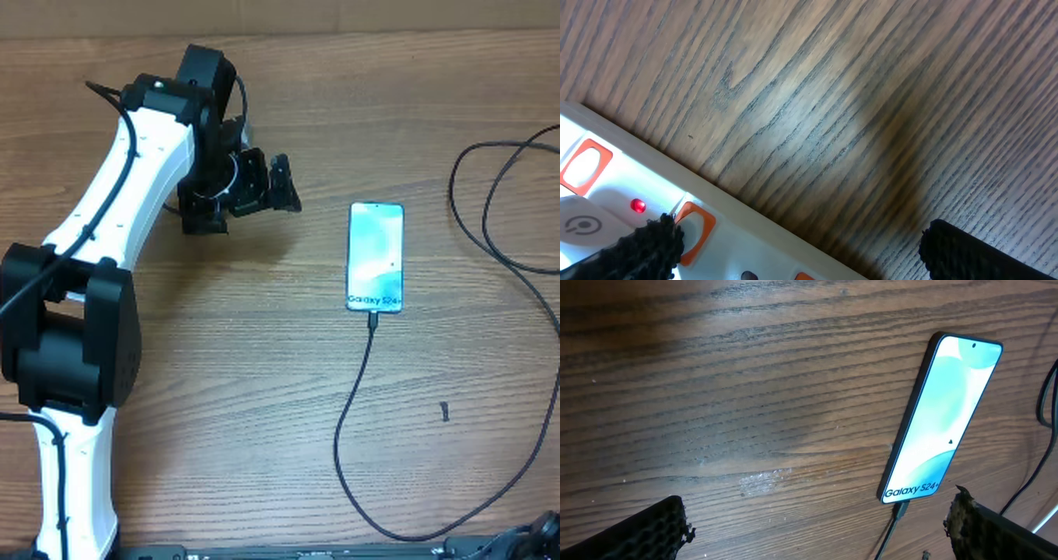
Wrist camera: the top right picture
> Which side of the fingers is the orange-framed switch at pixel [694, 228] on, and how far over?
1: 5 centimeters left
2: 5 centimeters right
1
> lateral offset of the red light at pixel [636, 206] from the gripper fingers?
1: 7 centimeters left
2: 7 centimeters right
1
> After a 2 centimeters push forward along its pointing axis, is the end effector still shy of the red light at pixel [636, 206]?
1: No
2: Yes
1
